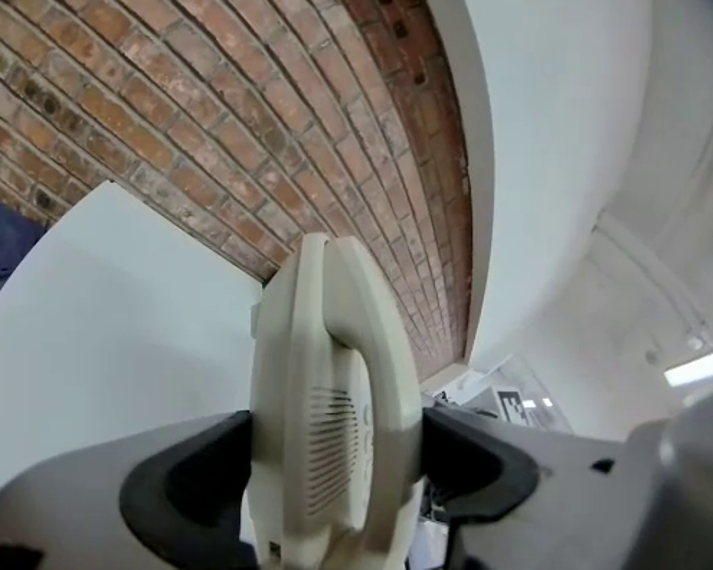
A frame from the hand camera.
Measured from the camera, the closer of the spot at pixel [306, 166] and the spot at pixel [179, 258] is the spot at pixel [179, 258].
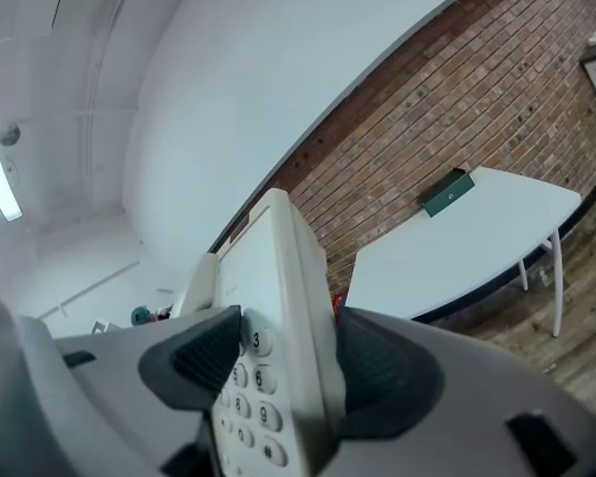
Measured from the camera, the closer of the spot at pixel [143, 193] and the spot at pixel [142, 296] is the spot at pixel [143, 193].
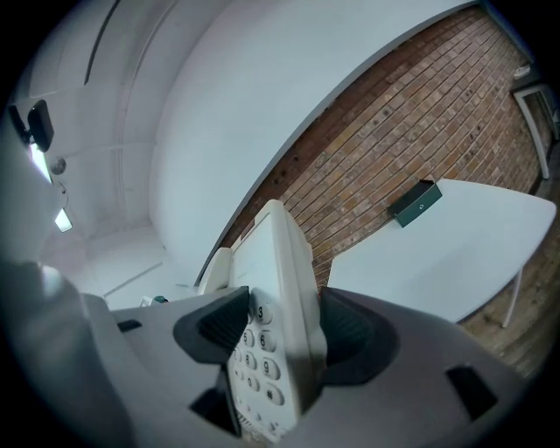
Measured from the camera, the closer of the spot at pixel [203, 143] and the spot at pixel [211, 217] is the spot at pixel [203, 143].
